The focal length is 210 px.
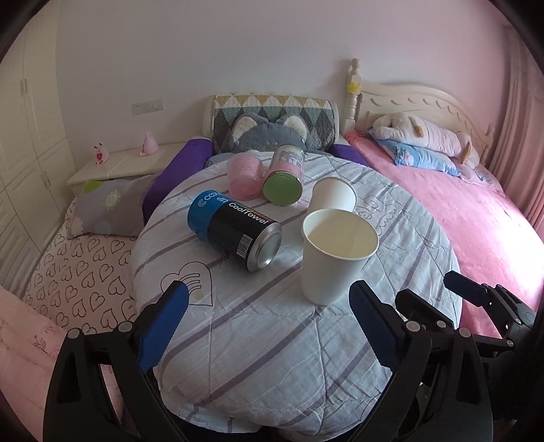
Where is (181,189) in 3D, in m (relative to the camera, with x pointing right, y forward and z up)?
(-0.169, 0.383, 0.067)

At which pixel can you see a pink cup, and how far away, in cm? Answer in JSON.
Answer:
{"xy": [245, 175], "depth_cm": 32.8}

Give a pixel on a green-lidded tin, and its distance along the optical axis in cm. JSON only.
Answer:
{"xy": [284, 179], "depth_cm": 32.0}

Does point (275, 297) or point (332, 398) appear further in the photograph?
point (275, 297)

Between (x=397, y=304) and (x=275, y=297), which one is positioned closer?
(x=397, y=304)

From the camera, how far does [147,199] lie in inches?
24.25

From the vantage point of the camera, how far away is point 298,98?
1.021 metres

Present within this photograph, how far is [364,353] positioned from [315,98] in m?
1.237

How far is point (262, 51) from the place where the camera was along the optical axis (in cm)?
89.5

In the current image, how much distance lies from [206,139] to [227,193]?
2.562 ft

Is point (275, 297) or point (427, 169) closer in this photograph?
point (275, 297)

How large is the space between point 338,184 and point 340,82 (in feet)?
3.725

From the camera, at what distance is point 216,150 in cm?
104.7

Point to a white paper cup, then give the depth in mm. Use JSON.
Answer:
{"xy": [335, 258], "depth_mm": 155}

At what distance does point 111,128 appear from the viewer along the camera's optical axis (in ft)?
3.602

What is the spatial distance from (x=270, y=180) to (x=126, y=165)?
1177mm

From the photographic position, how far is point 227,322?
0.639 feet

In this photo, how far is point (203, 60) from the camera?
91.1cm

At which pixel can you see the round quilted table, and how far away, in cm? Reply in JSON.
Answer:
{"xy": [272, 356], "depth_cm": 16.9}

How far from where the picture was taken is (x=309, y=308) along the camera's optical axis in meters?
0.209

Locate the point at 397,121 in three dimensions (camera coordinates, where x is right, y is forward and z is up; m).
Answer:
(0.776, 0.957, 0.612)
